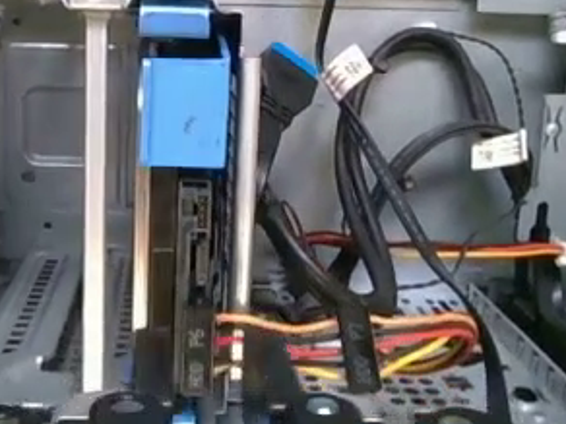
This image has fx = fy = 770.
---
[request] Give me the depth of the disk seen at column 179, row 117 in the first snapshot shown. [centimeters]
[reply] approximately 18.2 cm
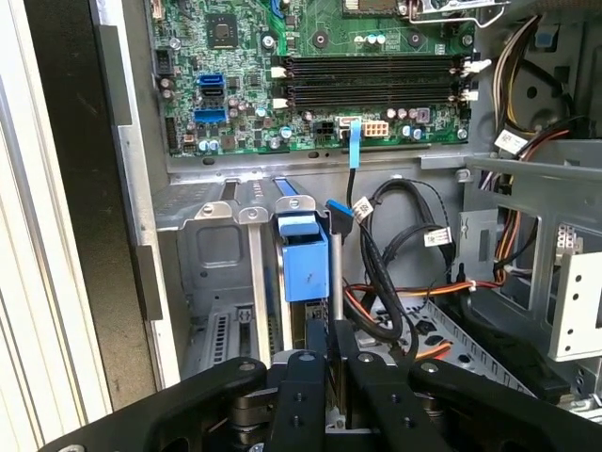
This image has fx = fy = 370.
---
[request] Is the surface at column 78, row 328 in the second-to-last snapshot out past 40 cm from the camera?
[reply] no
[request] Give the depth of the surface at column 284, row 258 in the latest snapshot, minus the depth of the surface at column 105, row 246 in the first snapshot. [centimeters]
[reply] -3.4 cm
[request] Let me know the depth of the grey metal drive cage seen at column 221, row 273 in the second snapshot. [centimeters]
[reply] approximately 32.4 cm
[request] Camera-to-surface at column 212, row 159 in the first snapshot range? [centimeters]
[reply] approximately 18.7 cm
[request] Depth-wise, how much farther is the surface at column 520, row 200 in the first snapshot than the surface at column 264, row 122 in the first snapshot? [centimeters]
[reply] approximately 4.5 cm
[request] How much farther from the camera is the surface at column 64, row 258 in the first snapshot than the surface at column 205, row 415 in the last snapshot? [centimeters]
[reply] 23.4 cm
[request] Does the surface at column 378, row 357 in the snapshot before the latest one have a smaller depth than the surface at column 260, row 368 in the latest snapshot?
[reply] no
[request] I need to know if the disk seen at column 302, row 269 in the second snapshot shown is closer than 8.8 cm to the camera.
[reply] no
